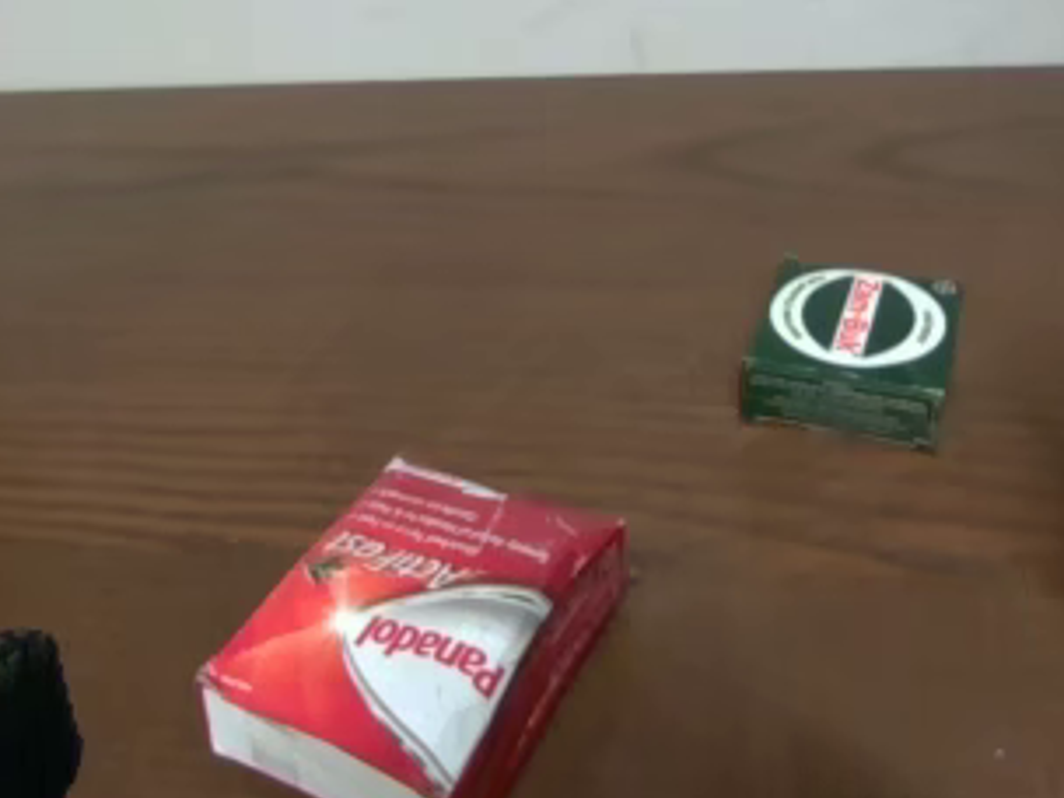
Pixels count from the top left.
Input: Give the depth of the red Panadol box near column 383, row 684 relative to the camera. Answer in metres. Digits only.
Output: 0.252
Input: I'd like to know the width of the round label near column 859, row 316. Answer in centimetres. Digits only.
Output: 5.6
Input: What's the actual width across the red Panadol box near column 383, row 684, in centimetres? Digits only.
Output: 7.2
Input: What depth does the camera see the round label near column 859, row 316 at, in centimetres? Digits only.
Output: 36.9
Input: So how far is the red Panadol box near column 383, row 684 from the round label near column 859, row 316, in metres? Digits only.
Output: 0.194
